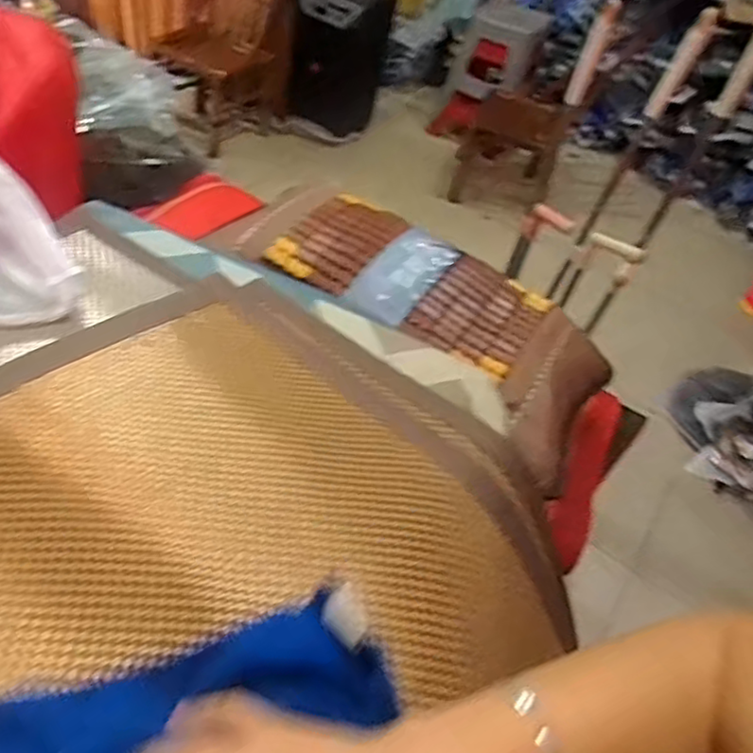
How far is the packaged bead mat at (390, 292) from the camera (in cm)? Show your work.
Edge pixels: (294, 224), (530, 339)
Actual size: about 30.1 cm
Size in pixels = sqrt((530 - 294)^2 + (339 - 224)^2) = 263 px
Focal length: about 670 px
Distance from the camera = focal length * actual size / size in pixels = 670 * 30.1 / 263 = 76.7 cm
